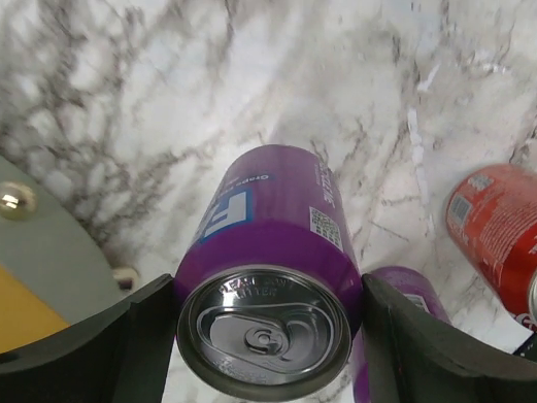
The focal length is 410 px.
**Question:** How much is the width of the purple beverage can near x=268, y=279? I need it in cm. No need to be exact. Digits only.
**Answer:** 6

**Question:** Is the purple beverage can near x=268, y=279 nearer to the camera than the purple Fanta can near x=405, y=279, or the other way round?
**Answer:** purple beverage can

